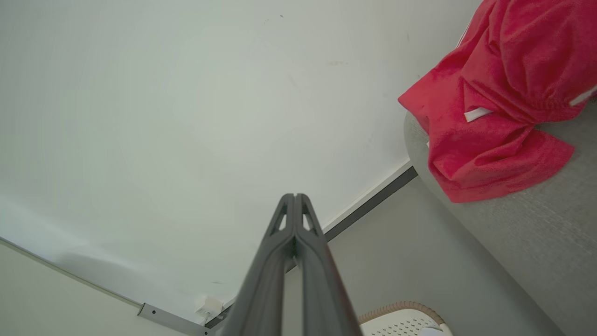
1. Along the viewing direction, how far away is the spot at column 336, row 40?
I'd estimate 20.8 inches.
2. Between the spot at column 506, row 240 and the spot at column 244, row 139, which is further from where the shot was taken?
The spot at column 244, row 139 is deeper.
3. Need depth of the spot at column 312, row 157 from the camera.
The spot at column 312, row 157 sits about 26.9 inches away.
4. Please give distance of the spot at column 336, row 40 from the spot at column 470, row 102.
That's roughly 16.9 inches.
5. Say the depth of the spot at column 470, row 102.
7.8 inches from the camera.
6. What's the camera's distance to the spot at column 201, row 227?
The depth is 31.6 inches.
